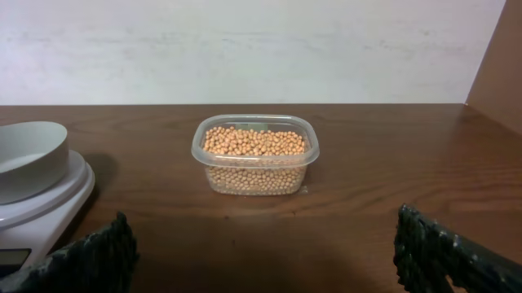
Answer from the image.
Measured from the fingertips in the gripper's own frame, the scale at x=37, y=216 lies 23.4 cm left, 11.2 cm down and 14.6 cm forward.
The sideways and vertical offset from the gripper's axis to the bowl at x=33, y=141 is 27.8 cm left and 5.8 cm down.
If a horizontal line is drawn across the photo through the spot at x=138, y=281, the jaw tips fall above it.
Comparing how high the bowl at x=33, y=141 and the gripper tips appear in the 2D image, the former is higher.
